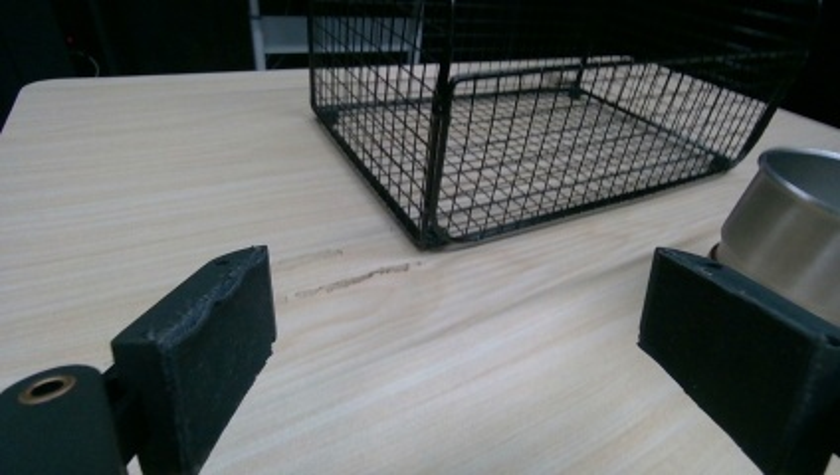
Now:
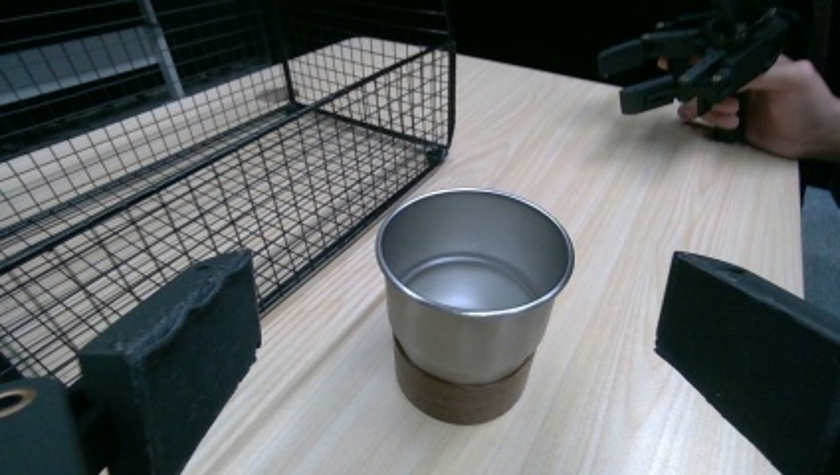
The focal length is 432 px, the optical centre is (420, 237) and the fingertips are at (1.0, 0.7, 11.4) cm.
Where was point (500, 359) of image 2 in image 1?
out of view
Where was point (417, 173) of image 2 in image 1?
[689, 174]
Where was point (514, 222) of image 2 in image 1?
out of view
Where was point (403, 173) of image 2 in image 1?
[674, 170]
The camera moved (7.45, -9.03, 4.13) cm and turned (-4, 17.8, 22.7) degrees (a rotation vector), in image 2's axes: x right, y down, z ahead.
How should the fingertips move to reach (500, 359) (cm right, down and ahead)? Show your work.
Match in image 1: out of view, so can't triangulate
Depth ≈ 16.7 cm
Right of the camera = (x − centre x) × depth / focal length = (500 − 420) × 16.7 / 432 = 3.1 cm
Down from the camera = (y − centre y) × depth / focal length = (359 − 237) × 16.7 / 432 = 4.7 cm
Offset = (right, down, depth) − fingertips = (3.1, 4.7, 16.7) − (1.0, 0.7, 11.4) = (2.1, 4.0, 5.3) cm
If I closed now, would that point be between the fingertips? no
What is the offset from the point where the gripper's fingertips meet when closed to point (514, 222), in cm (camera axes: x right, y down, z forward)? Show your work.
Match in image 1: out of view, so can't triangulate
Depth ≈ 20.6 cm
Right of the camera = (x − centre x) × depth / focal length = (514 − 420) × 20.6 / 432 = 4.5 cm
Down from the camera = (y − centre y) × depth / focal length = (222 − 237) × 20.6 / 432 = -0.7 cm
Offset = (right, down, depth) − fingertips = (4.5, -0.7, 20.6) − (1.0, 0.7, 11.4) = (3.5, -1.4, 9.2) cm
If I closed now, would that point be between the fingertips? no
